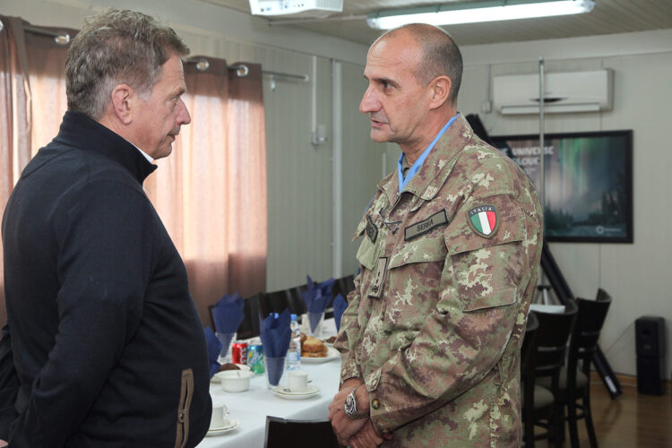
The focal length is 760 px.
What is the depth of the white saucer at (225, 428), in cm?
220.7
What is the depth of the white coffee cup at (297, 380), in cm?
270.5
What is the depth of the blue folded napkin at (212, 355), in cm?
267.0
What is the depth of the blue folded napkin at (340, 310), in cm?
377.5
